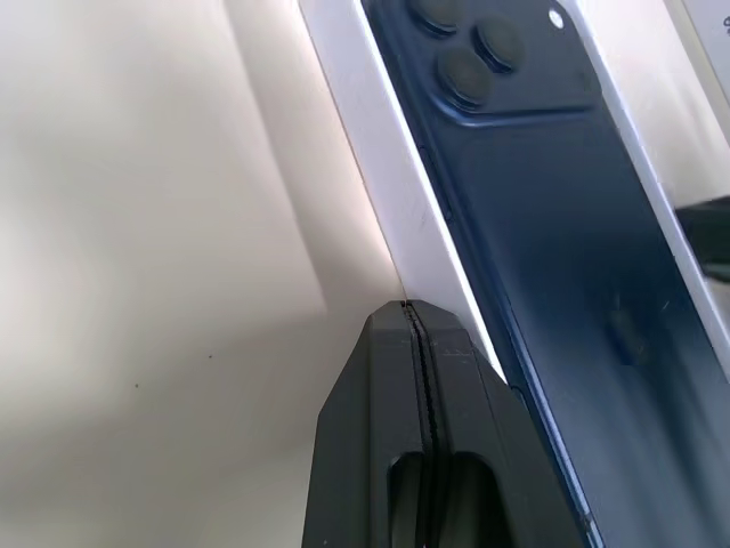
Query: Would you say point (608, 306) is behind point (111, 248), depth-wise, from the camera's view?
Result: Yes
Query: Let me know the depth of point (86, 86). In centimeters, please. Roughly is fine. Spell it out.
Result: Nine centimetres
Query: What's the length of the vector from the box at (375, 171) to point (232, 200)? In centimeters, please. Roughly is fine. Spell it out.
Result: Three centimetres
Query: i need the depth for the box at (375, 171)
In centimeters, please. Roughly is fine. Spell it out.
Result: Ten centimetres
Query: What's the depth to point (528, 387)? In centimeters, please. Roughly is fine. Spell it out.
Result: Nine centimetres
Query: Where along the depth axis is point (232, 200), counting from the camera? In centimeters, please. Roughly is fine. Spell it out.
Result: Ten centimetres
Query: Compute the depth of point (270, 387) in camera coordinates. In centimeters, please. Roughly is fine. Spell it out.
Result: Nine centimetres
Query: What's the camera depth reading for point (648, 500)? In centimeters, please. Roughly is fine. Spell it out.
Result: Nine centimetres
